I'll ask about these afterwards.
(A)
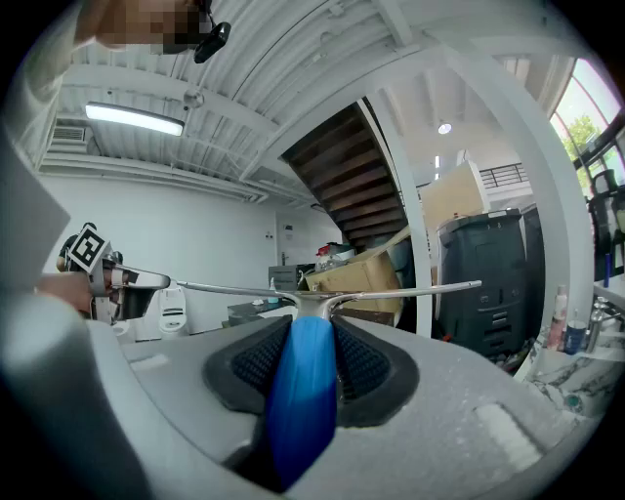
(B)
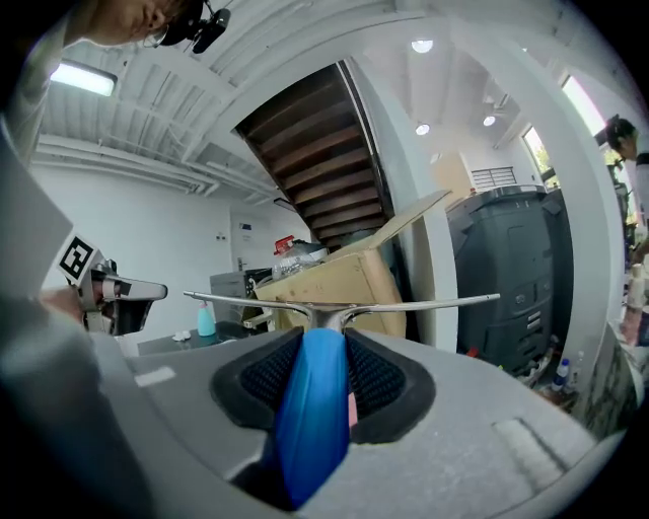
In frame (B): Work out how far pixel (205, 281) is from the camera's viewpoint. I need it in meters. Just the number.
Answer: 1.97
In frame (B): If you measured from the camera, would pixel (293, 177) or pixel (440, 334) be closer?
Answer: pixel (440, 334)
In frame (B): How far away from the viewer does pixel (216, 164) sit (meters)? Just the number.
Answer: 1.57
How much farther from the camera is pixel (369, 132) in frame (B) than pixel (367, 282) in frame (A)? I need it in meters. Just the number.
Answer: 0.79
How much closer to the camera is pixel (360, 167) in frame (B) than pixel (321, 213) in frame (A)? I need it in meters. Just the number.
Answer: 2.59
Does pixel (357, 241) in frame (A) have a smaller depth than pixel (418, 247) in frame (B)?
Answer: No.
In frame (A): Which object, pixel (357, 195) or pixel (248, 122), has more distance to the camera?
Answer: pixel (357, 195)
